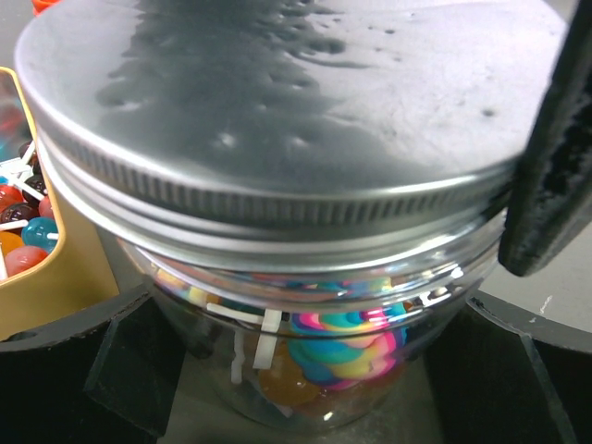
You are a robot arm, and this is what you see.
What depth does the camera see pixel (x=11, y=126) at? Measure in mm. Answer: The picture puts pixel (x=11, y=126) at a depth of 172 mm.
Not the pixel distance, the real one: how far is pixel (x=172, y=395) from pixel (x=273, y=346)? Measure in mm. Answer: As the crow flies, pixel (x=172, y=395) to pixel (x=273, y=346) is 73 mm.
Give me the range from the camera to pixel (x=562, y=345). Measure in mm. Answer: The camera depth at pixel (x=562, y=345) is 63 mm.
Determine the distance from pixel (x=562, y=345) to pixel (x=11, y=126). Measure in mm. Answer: In the real scene, pixel (x=562, y=345) and pixel (x=11, y=126) are separated by 225 mm, point to point.
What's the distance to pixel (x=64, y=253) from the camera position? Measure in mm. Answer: The camera depth at pixel (x=64, y=253) is 102 mm.
